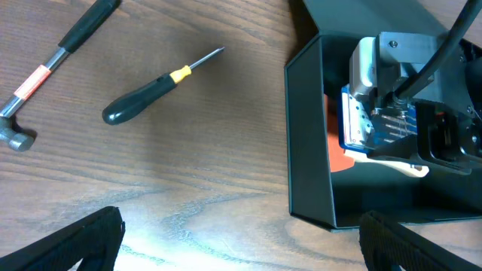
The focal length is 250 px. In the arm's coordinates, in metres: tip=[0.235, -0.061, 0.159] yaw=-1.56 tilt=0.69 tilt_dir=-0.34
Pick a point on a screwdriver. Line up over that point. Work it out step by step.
Screwdriver: pixel (124, 108)
Spot straight below the gripper: (196, 196)
Error right in the picture ≈ -0.075 m
Error up in the picture ≈ 0.084 m
Picture right, in the arm's axes = (cos(yaw), sin(yaw)) = (cos(-1.56), sin(-1.56)) = (0.011, -1.000)
Picture up, in the arm's axes = (-sin(yaw), cos(yaw)) = (1.000, 0.011)
Move = error right × picture right + error up × picture up = -0.075 × (0.011, -1.000) + 0.084 × (1.000, 0.011) = (0.083, 0.076) m
Target = tip + move = (0.235, -0.061) + (0.083, 0.076) = (0.318, 0.015) m
Distance to move = √(0.083² + 0.076²) = 0.113 m
Already lined up (within 0.02 m)? 0.113 ≥ 0.02, so no
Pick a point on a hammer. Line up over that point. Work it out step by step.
Hammer: pixel (96, 15)
Spot straight below the gripper: (196, 196)
Error right in the picture ≈ -0.114 m
Error up in the picture ≈ 0.183 m
Picture right, in the arm's axes = (cos(yaw), sin(yaw)) = (cos(-1.56), sin(-1.56)) = (0.011, -1.000)
Picture up, in the arm's axes = (-sin(yaw), cos(yaw)) = (1.000, 0.011)
Move = error right × picture right + error up × picture up = -0.114 × (0.011, -1.000) + 0.183 × (1.000, 0.011) = (0.182, 0.116) m
Target = tip + move = (0.235, -0.061) + (0.182, 0.116) = (0.417, 0.055) m
Distance to move = √(0.182² + 0.116²) = 0.216 m
Already lined up (within 0.02 m)? 0.216 ≥ 0.02, so no
